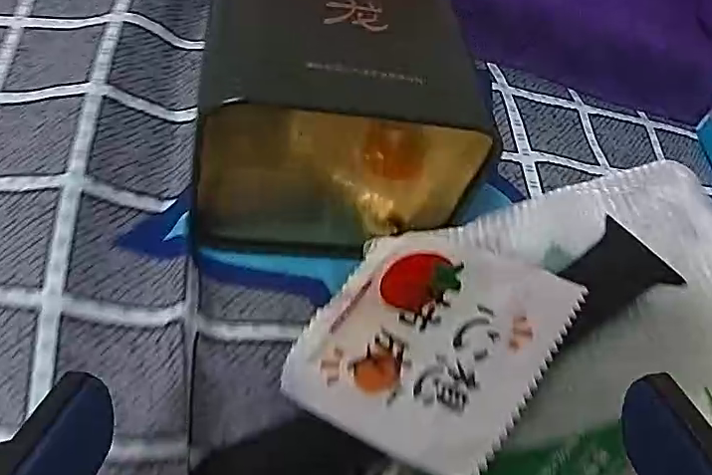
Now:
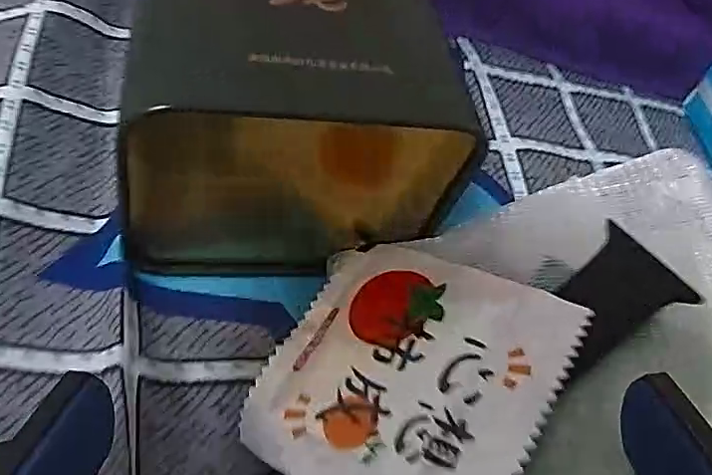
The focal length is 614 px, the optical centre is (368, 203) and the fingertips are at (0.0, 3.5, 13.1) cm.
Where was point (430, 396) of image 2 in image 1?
[445, 352]
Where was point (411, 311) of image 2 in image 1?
[433, 283]
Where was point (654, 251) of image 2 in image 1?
[645, 242]
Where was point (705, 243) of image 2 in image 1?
[692, 238]
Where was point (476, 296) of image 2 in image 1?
[489, 274]
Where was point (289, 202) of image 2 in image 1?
[334, 193]
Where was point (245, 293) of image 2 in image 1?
[291, 269]
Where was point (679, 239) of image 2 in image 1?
[669, 234]
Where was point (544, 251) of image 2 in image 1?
[549, 239]
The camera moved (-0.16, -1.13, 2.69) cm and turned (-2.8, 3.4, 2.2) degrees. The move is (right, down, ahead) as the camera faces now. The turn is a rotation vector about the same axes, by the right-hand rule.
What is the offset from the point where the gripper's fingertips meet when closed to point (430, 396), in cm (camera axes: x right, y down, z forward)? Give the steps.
Match in image 1: (445, 352)
Lens distortion: small
Corrected for the turn = (445, 352) rotated by (2.8, -3.4, -2.2) degrees = (413, 317)
Disparity in y = 317 − 396 = -79 px
Pixels from centre = 317 − 203 = 114 px
Depth = (focal length × move down − pixels from centre × move ahead) ÷ disparity = (614 × (-1.13) − 114 × 2.69) ÷ (-79) = (-693.82 − 306.66) ÷ (-79) = -1000.48 ÷ (-79) = 12.7 cm
Right of the camera ≈ 1.3 cm
Down from the camera ≈ 4.2 cm
Offset = (right, down, depth) − fingertips = (1.3, 4.2, 12.7) − (0.0, 3.5, 13.1) = (1.3, 0.7, -0.4) cm
Between the fingers? yes
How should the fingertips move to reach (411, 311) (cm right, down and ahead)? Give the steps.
Match in image 1: (433, 283)
Lens distortion: small
Corrected for the turn = (433, 283) rotated by (2.8, -3.4, -2.2) degrees = (399, 251)
Disparity in y = 251 − 311 = -60 px
Pixels from centre = 251 − 203 = 48 px
Depth = (focal length × move down − pixels from centre × move ahead) ÷ disparity = (614 × (-1.13) − 48 × 2.69) ÷ (-60) = (-693.82 − 129.12) ÷ (-60) = -822.94 ÷ (-60) = 13.7 cm
Right of the camera = (x − centre x) × depth ÷ focal length = (411 − 368) × 13.7 ÷ 614 = 1.0 cm
Down from the camera = (y − centre y) × depth ÷ focal length = (311 − 203) × 13.7 ÷ 614 = 2.4 cm
Offset = (right, down, depth) − fingertips = (1.0, 2.4, 13.7) − (0.0, 3.5, 13.1) = (1.0, -1.1, 0.6) cm
Between the fingers? maybe
